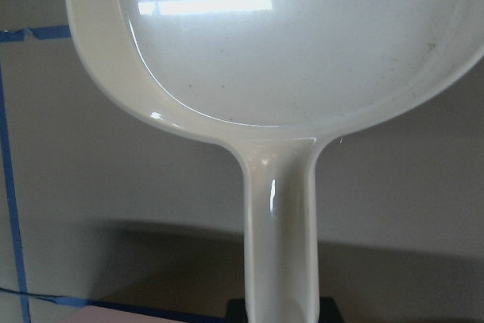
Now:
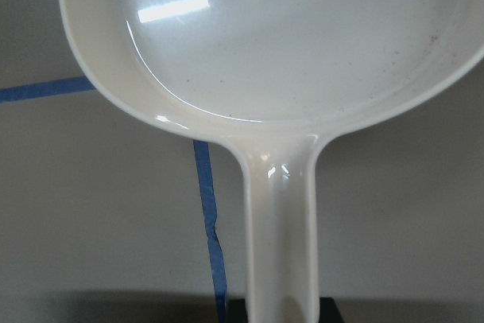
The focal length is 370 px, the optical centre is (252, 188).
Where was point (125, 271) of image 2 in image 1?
[164, 206]
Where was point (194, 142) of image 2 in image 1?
hidden
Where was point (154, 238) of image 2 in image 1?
[193, 176]
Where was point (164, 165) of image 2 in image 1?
hidden
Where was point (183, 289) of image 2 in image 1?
[216, 226]
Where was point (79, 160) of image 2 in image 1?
hidden
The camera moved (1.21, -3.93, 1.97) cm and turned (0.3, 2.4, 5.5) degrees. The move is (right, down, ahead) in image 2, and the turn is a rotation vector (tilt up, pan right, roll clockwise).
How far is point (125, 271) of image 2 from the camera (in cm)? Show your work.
In image 1: (164, 206)
Lens distortion: small
Without the rotation = (164, 206) rotated by (-0.3, -2.4, -5.5) degrees = (150, 217)
Disparity in y = 217 - 271 = -54 px
Pixels from centre = 217 - 188 = 29 px
Depth = (focal length × move down - pixels from centre × move ahead) / disparity = (370 × (-3.93) - 29 × 1.97) / (-54) = (-1454.1 - 57.13) / (-54) = -1511.23 / (-54) = 28.0 cm
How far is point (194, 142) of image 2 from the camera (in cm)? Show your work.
In image 1: hidden, so can't triangulate
Depth by eye ≈ 24.8 cm
